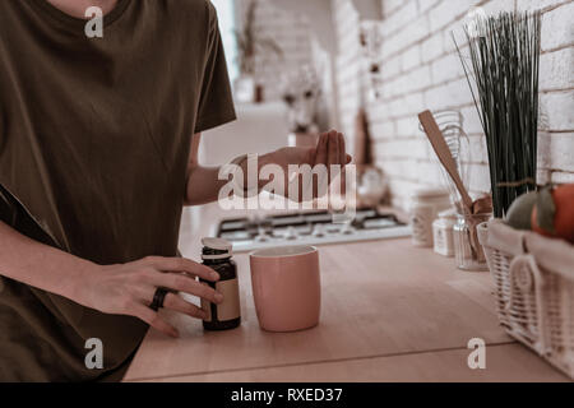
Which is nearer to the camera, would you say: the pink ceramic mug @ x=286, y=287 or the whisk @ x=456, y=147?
the pink ceramic mug
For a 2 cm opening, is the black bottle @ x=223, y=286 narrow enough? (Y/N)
N
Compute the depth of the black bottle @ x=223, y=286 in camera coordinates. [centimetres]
119.4 cm
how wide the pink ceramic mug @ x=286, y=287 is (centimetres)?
8.7 cm
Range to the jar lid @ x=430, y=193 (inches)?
65.4 in
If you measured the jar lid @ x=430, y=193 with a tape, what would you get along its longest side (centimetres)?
6.7 cm
